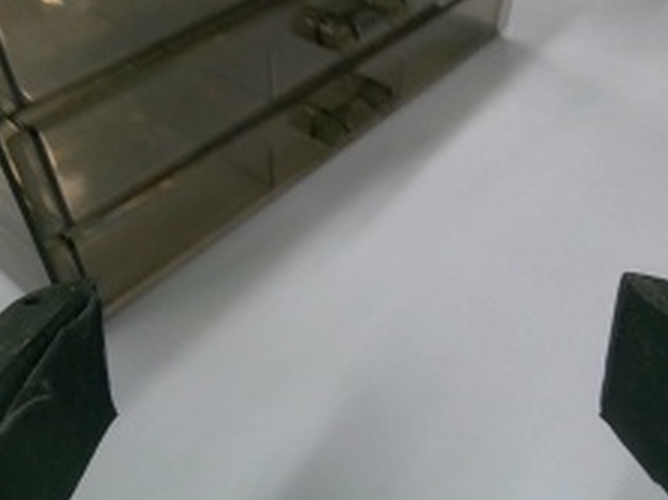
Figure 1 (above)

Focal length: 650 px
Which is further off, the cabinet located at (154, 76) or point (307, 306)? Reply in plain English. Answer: Of the cabinet located at (154, 76) and point (307, 306), the more remote from the camera is point (307, 306).
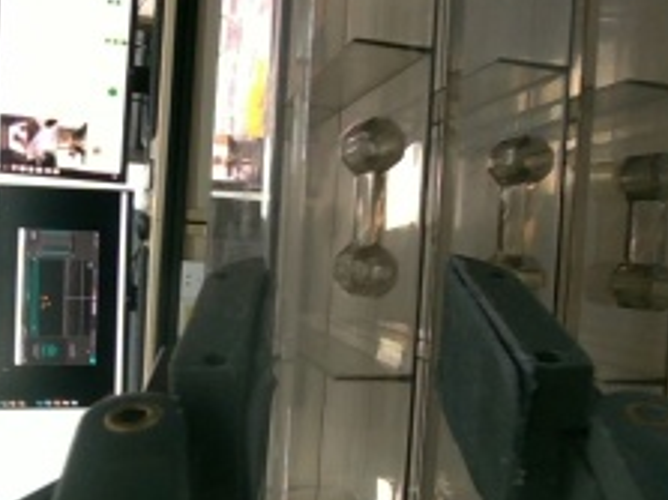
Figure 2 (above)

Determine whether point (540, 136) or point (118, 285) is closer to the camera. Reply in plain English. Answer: In the depth comparison of point (540, 136) and point (118, 285), the closer one is point (540, 136).
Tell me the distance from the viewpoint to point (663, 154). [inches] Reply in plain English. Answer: In this image, the depth of point (663, 154) is roughly 6.2 inches.
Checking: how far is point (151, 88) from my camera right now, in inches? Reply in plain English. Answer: The distance between the lens and point (151, 88) is 58.9 inches.
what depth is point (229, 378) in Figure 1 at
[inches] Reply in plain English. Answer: The camera sees point (229, 378) in Figure 1 at a depth of 6.9 inches.
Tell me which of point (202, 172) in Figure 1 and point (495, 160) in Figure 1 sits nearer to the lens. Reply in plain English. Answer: Between point (202, 172) in Figure 1 and point (495, 160) in Figure 1, the lens is nearest to point (202, 172) in Figure 1.
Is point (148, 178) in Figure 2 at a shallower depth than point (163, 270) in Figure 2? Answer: no
